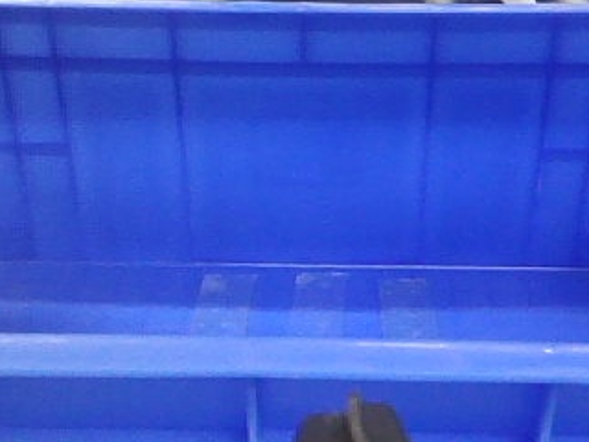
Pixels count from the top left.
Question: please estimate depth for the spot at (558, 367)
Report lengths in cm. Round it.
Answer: About 19cm from the camera.

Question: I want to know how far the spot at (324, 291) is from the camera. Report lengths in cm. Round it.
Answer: 51cm from the camera.

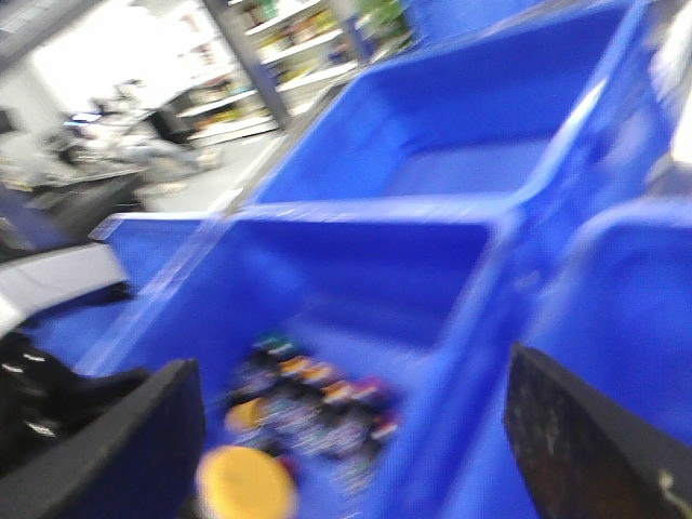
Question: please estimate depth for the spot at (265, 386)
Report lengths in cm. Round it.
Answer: About 62cm from the camera.

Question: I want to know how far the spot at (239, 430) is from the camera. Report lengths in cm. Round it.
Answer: 60cm from the camera.

